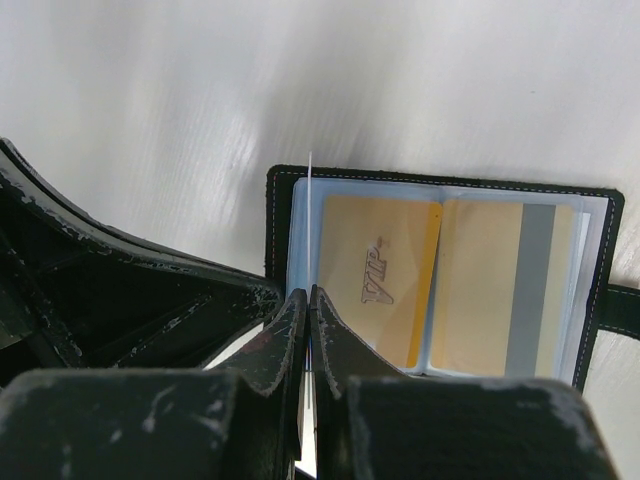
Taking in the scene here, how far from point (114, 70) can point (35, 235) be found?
179 mm

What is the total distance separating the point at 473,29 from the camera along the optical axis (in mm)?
176

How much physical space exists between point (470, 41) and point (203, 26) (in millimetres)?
144

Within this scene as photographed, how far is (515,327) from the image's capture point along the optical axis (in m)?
0.181

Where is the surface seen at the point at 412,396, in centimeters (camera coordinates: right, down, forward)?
(0.8, 1.3, 3.3)

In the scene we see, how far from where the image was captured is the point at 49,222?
0.353 feet

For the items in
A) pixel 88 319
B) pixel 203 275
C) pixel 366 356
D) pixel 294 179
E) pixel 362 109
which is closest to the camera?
pixel 366 356

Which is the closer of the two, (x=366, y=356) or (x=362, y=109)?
(x=366, y=356)

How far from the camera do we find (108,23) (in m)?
0.240

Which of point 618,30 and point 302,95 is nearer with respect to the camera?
point 618,30

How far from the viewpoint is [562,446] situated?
0.100ft

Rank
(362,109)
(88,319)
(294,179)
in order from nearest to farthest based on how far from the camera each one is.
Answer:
(88,319)
(294,179)
(362,109)

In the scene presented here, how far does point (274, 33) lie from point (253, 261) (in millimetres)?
125

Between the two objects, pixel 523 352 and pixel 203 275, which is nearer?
pixel 203 275

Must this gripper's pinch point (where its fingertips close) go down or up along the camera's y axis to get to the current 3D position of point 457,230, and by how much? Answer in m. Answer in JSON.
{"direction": "up", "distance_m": 0.026}

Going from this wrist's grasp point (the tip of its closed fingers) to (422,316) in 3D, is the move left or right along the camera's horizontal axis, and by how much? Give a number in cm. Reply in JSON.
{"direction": "right", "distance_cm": 5.3}

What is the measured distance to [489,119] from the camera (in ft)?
0.589

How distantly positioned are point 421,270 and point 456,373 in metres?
0.054

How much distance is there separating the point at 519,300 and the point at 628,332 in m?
0.047

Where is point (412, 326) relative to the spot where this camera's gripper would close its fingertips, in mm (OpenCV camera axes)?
(48, 20, 39)

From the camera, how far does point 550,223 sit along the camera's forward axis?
175 millimetres

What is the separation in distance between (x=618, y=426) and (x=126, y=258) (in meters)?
0.224

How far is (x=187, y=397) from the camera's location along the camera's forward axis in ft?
0.106

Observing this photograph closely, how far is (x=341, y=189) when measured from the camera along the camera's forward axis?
0.178m

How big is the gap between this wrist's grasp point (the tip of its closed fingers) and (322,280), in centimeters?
3.4

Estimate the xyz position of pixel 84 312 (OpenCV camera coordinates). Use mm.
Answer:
(-74, 22, 123)

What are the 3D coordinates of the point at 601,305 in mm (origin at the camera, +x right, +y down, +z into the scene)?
(127, 28, 174)
